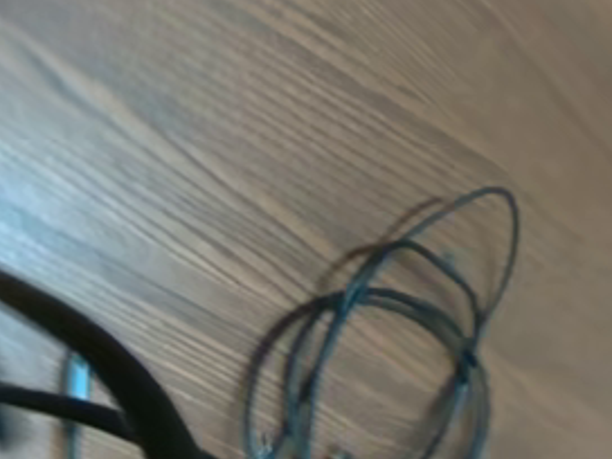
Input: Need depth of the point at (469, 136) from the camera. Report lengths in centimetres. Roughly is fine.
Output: 51 cm.
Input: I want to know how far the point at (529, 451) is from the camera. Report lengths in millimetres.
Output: 522 mm.
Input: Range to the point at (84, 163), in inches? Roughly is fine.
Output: 13 in.
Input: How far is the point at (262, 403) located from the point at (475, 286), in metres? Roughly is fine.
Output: 0.19 m.
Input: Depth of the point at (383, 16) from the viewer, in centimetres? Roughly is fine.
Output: 47 cm.
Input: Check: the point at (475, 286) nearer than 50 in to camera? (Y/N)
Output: Y.
